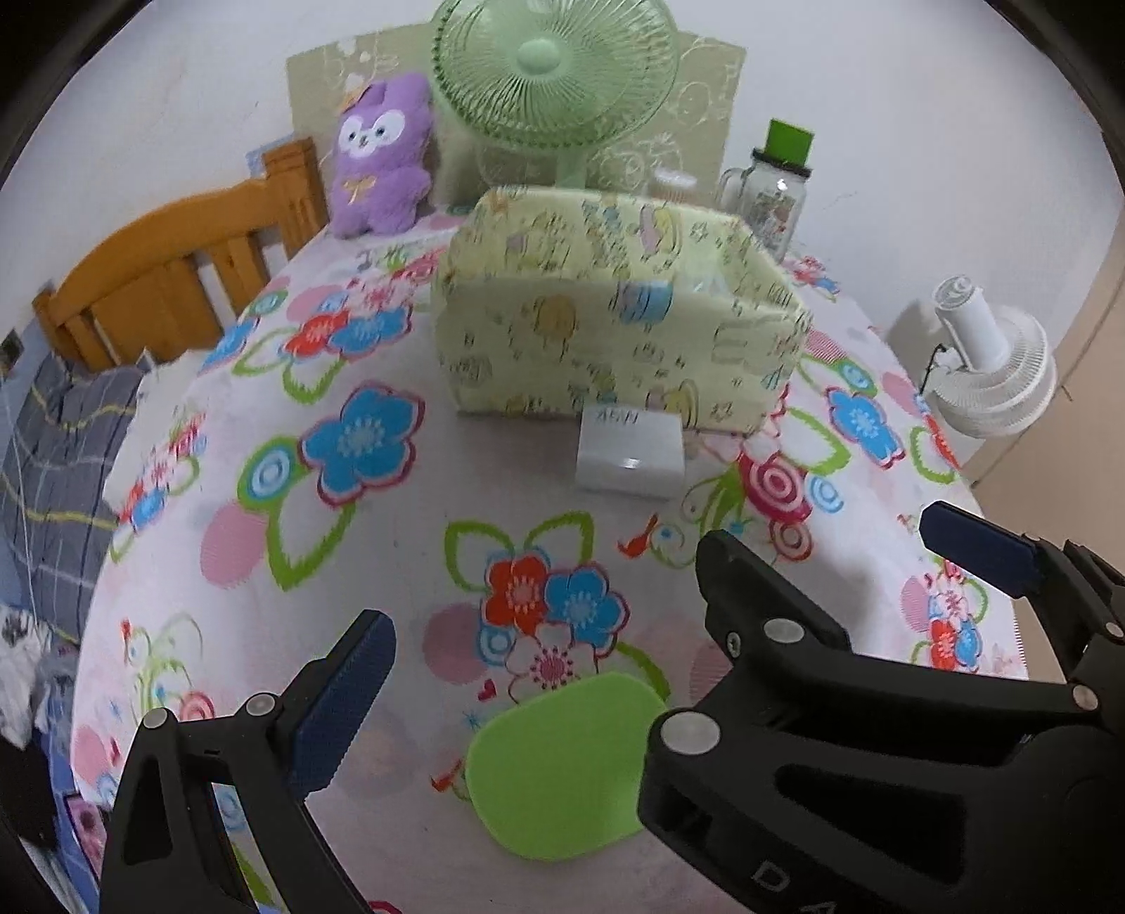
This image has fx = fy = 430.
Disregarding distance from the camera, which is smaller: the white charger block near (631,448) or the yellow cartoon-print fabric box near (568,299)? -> white charger block
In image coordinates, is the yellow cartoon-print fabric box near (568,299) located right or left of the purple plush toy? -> right
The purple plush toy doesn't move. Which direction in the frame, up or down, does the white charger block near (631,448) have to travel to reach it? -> up
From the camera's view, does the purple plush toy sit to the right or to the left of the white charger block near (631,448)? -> left
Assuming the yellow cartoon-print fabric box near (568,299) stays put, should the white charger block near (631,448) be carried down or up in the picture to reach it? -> up
